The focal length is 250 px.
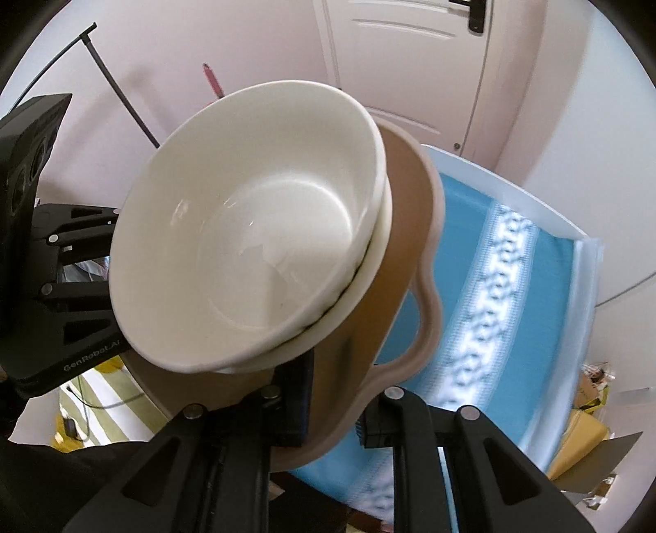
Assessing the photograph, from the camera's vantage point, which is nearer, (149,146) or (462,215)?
(462,215)

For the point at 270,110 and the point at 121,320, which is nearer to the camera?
the point at 121,320

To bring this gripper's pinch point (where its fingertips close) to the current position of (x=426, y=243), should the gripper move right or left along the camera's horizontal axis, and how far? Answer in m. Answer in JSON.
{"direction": "right", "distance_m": 0.030}

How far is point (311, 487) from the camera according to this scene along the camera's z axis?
0.184m

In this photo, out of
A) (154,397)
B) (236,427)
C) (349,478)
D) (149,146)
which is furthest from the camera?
(149,146)

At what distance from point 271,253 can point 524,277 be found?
277 mm

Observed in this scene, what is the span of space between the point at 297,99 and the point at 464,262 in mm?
235

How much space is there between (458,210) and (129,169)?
92.4cm

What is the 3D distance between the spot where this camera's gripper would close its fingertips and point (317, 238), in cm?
5.8

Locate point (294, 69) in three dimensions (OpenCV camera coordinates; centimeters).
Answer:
(-16.2, -99.1, 86.7)

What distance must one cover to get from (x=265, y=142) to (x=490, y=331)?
0.256m

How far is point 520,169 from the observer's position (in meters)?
0.392

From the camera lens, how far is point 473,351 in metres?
0.213

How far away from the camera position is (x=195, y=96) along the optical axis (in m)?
0.622

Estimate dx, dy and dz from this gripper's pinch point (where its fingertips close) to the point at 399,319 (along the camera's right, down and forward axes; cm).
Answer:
(6.8, 0.2, 10.8)

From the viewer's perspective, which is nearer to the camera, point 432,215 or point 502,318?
point 432,215

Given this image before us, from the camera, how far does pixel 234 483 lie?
0.138ft

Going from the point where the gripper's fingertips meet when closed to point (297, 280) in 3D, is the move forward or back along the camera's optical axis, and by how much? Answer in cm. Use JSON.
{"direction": "back", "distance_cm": 2.0}

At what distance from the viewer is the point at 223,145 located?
0.352ft

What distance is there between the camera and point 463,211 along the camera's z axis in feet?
0.874

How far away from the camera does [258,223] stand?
12.3 cm

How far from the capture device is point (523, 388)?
0.611 feet

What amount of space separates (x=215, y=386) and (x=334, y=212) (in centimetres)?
9.9

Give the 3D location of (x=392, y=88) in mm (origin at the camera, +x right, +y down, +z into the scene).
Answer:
(318, -949, 955)

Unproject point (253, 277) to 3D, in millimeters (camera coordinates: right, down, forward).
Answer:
(-35, -1, 115)

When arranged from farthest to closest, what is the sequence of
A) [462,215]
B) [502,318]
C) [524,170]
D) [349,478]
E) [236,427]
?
[524,170] > [462,215] > [502,318] > [349,478] > [236,427]

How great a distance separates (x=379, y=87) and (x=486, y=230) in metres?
1.184
